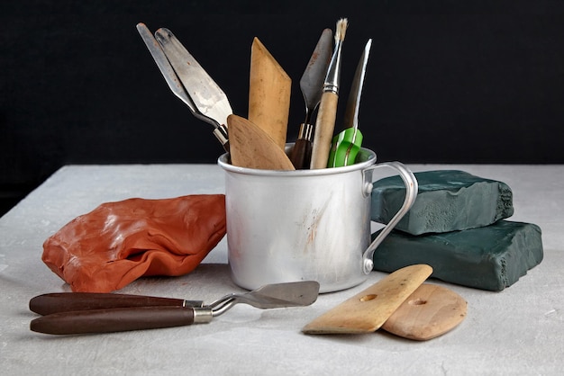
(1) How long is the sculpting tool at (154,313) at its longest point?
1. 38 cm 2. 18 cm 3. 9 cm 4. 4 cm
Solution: 2
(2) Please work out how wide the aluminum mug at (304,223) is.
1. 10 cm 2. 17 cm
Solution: 1
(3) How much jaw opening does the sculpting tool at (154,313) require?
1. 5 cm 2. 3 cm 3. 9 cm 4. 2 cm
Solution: 4
